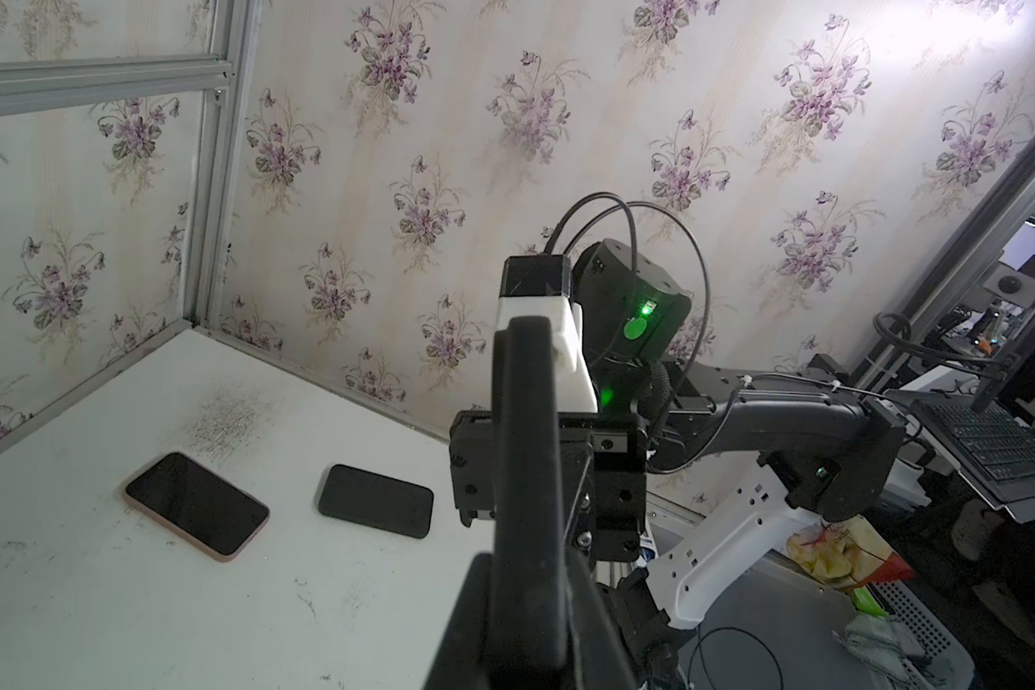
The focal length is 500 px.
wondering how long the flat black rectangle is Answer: 6.1 inches.
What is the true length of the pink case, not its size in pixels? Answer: 6.0 inches.
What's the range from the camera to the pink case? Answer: 23.5 inches.
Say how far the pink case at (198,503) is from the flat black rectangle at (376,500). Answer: 8.2 inches.
